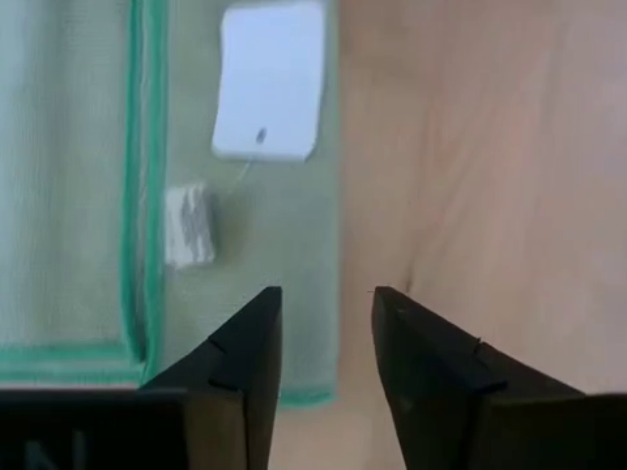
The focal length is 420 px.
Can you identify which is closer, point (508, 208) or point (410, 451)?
point (410, 451)

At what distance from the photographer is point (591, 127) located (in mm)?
171

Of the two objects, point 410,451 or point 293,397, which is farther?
point 293,397

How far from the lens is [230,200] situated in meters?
0.155

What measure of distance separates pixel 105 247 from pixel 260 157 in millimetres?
66

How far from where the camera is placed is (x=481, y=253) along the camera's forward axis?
164mm

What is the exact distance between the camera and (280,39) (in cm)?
14.3

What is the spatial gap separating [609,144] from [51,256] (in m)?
0.217

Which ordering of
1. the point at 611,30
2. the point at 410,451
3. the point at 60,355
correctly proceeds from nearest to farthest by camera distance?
the point at 410,451, the point at 60,355, the point at 611,30

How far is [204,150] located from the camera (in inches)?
6.10

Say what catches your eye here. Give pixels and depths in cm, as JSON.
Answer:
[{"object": "white tag", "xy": [271, 80], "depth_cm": 14.4}]

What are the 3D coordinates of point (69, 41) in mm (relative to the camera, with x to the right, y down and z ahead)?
(-94, -75, 156)

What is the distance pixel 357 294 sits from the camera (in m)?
0.159

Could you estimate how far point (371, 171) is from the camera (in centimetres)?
16.2

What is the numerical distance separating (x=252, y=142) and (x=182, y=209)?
0.034m

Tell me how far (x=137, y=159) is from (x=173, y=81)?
3.2cm

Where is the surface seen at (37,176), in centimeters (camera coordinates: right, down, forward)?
(-10.4, -2.2, 15.1)

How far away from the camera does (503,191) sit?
0.166 m
